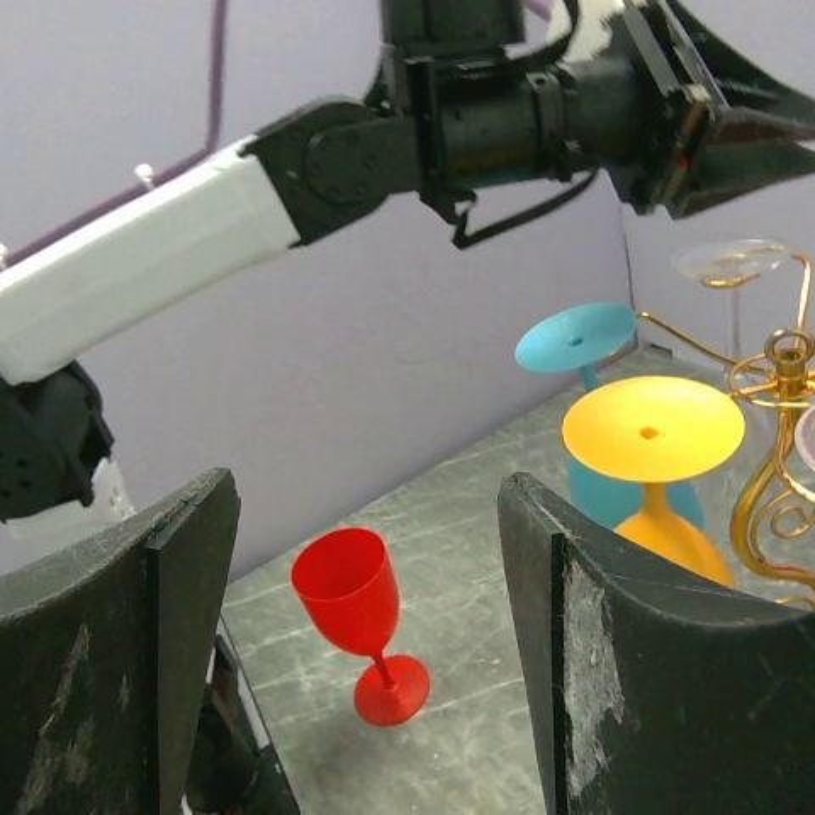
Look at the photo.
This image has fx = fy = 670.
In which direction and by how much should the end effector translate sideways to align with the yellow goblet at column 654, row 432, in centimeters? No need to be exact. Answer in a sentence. Compared with the fingertips, the yellow goblet at column 654, row 432 sits off to the side by 12 cm right.
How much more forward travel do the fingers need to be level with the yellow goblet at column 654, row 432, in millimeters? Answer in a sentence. The approach depth from the fingertips to the yellow goblet at column 654, row 432 is about 97 mm.
